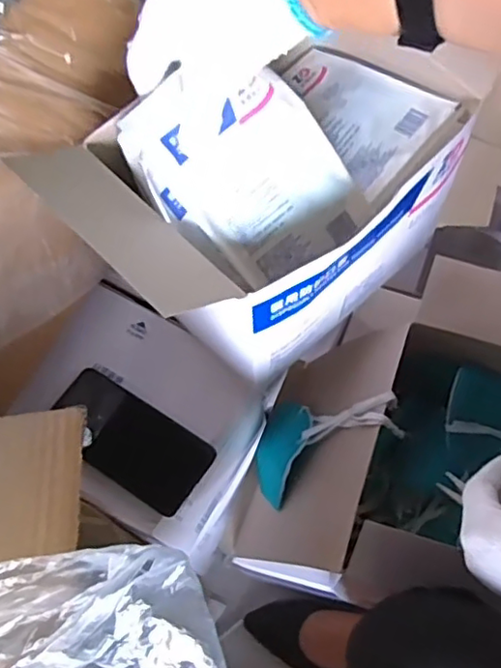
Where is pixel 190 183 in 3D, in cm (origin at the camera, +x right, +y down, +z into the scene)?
(-4.4, -10.8, 47.8)

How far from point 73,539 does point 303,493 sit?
325 millimetres

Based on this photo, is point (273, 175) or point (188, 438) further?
point (188, 438)

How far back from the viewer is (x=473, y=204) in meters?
0.917

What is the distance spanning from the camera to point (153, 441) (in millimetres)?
571

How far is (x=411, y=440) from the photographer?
67.2cm

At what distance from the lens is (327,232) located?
0.510 m

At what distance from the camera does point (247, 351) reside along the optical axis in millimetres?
541

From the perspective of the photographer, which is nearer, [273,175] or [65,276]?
[273,175]

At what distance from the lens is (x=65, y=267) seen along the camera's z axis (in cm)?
58.9

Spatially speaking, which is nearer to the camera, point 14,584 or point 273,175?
point 14,584

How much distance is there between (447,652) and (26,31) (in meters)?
0.578

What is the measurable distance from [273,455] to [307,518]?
0.269ft

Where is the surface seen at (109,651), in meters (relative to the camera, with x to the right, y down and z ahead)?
(-0.069, 0.156, 0.285)

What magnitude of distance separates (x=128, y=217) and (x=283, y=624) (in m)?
0.606

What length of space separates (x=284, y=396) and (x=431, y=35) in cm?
46.3

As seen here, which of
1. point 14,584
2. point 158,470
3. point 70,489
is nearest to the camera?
point 14,584

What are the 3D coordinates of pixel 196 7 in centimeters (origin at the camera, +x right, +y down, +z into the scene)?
(-3.3, -20.2, 42.4)

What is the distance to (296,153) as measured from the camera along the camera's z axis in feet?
1.645

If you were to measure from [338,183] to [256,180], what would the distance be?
68mm

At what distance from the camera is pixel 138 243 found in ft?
1.434

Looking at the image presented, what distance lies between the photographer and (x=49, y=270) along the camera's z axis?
580 mm

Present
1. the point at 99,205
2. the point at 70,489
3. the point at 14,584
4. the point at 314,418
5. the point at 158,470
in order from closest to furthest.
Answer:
the point at 14,584
the point at 70,489
the point at 99,205
the point at 158,470
the point at 314,418
